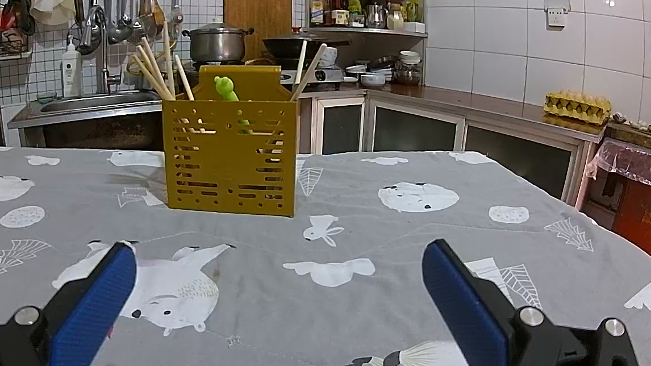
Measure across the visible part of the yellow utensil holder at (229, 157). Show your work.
Real size ≈ 14.9 cm
Edges: (164, 141), (296, 141)
Apparent size = 296 − 164 = 132 px
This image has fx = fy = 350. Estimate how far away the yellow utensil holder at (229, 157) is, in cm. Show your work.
Depth = focal length × real size ÷ apparent size = 350 × 14.9 ÷ 132 = 39.5 cm
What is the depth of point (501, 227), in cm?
33.7
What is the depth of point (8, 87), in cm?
127.8
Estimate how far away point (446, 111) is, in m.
1.287
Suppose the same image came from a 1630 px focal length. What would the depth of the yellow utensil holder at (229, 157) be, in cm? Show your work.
Depth = focal length × real size ÷ apparent size = 1630 × 14.9 ÷ 132 = 184.0 cm
